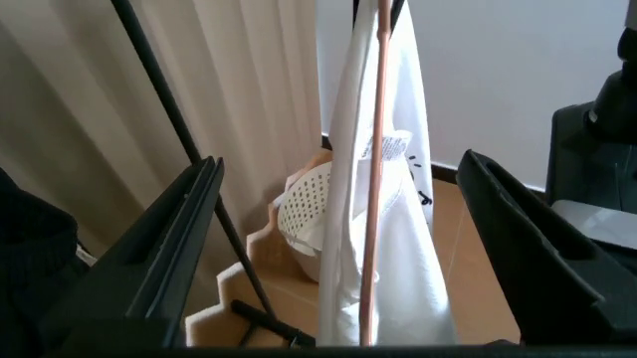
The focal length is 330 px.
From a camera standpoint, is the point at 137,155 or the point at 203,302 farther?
the point at 203,302

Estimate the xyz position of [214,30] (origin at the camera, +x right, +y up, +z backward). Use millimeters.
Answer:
(-247, 367, -791)

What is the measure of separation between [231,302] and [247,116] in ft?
2.38

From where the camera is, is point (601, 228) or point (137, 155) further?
point (137, 155)

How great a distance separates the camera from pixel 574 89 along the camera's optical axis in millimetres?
1085

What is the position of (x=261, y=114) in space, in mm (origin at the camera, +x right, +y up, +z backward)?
(-179, 216, -1079)

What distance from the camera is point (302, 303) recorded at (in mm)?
1250

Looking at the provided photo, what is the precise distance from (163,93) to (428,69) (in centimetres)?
106.1

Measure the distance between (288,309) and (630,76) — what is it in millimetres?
1163

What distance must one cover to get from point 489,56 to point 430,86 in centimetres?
23.1

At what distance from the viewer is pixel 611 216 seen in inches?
14.31

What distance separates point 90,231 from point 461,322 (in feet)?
3.91

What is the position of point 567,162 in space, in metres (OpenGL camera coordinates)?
(0.334, 0.022, -0.422)

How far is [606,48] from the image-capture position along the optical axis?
0.97m

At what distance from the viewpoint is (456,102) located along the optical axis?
4.245 ft

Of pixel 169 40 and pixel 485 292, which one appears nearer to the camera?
pixel 169 40

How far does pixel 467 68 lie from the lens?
118.2 cm

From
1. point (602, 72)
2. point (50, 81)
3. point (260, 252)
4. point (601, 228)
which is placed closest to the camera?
point (601, 228)

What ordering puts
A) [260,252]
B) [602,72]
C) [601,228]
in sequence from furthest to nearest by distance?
[260,252]
[602,72]
[601,228]

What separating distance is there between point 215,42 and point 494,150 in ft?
3.87

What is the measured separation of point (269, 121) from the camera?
1133mm

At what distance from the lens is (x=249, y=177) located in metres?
1.16

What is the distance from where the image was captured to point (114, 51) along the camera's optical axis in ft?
2.12
